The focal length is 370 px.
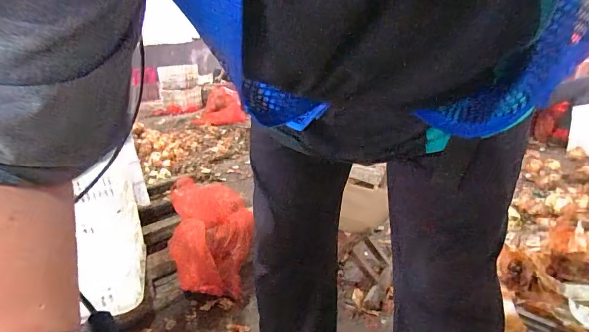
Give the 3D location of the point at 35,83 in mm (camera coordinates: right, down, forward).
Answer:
(-145, -46, 210)

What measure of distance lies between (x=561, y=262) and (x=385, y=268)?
63.1 cm

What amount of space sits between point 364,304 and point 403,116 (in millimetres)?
776

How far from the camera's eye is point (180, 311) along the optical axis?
1.10 metres

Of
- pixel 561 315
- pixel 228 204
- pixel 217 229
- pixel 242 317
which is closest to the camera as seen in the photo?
pixel 561 315

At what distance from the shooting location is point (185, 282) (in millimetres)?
1084

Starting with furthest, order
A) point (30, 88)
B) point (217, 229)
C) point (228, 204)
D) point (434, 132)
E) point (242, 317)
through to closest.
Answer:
point (228, 204) > point (217, 229) > point (242, 317) > point (434, 132) > point (30, 88)

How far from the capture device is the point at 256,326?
3.356 feet

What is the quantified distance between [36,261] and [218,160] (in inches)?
92.25

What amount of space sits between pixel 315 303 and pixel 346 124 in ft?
1.34

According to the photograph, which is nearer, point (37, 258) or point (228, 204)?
point (37, 258)

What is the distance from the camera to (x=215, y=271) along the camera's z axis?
107.3 centimetres

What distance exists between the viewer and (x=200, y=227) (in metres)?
1.13

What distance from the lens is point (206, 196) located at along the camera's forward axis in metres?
1.42

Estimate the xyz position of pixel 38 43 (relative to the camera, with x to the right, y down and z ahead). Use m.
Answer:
(-0.138, -0.066, 0.202)

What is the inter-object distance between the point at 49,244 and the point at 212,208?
1121 millimetres

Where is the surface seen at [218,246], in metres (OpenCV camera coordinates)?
(-0.243, 0.256, 1.183)

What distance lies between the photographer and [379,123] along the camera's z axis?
0.45 meters

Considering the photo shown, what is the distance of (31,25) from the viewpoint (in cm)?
19.6

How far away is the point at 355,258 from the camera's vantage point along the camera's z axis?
1167mm

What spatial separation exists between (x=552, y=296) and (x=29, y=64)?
75.5 centimetres

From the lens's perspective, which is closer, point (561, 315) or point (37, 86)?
point (37, 86)

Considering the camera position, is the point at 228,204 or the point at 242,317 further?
the point at 228,204
